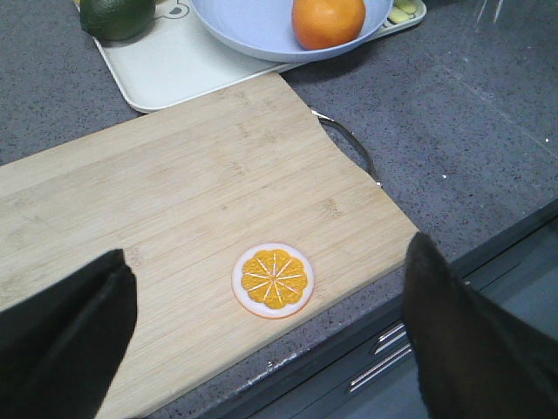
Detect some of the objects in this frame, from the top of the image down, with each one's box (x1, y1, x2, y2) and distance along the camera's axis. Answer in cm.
1. orange fruit: [292, 0, 366, 50], 44.7 cm
2. white tray: [94, 0, 426, 113], 47.7 cm
3. blue bowl: [190, 0, 393, 63], 51.6 cm
4. wooden cutting board: [0, 74, 416, 419], 35.4 cm
5. orange slice coaster: [232, 243, 314, 319], 30.4 cm

